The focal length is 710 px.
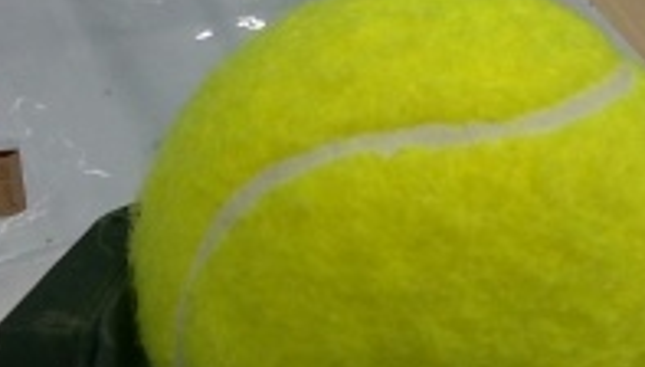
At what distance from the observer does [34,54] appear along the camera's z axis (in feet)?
1.067

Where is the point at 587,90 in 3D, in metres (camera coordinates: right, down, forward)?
(0.023, -0.008, 0.062)

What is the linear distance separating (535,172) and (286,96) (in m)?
0.023

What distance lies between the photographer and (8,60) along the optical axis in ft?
1.050

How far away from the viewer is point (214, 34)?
13.92 inches

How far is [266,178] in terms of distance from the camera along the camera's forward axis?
0.061 m

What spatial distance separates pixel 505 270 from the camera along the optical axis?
2.23 inches

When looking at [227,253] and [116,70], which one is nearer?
[227,253]

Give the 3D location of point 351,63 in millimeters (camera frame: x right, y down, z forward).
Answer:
(3, -11, 63)

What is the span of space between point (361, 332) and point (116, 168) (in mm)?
253

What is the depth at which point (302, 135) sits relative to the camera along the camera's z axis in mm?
61

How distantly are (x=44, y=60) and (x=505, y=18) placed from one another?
296mm

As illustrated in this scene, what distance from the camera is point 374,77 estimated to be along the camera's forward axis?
2.42 inches

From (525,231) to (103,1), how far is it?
1.096ft

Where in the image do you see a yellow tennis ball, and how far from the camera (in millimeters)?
(430, 267), 57 millimeters

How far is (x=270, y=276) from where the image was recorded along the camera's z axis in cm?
6.1

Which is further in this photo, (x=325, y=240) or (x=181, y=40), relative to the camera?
(x=181, y=40)
